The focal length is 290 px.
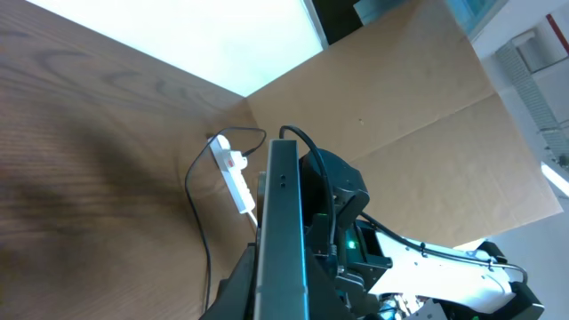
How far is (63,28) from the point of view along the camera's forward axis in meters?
0.46

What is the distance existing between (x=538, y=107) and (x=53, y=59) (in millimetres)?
3738

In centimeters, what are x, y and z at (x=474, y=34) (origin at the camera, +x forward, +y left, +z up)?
(245.3, -160.4, 108.3)

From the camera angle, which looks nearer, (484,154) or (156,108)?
(156,108)

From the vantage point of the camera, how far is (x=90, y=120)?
0.43 m

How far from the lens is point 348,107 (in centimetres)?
102.4

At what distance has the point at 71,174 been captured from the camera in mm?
361

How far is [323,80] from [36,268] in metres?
0.94

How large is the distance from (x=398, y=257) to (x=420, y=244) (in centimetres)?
4.7

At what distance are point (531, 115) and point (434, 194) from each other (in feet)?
9.57

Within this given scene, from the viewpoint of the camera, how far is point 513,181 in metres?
0.89

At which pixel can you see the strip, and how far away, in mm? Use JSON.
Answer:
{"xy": [233, 173], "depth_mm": 720}

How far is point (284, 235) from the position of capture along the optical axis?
7.9 centimetres

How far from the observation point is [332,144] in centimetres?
104.4

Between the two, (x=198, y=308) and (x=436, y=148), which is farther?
(x=436, y=148)

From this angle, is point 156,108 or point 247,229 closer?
point 156,108

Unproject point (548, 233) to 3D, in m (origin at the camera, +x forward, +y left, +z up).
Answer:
(2.813, -2.574, -0.718)

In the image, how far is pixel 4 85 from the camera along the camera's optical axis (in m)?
0.34
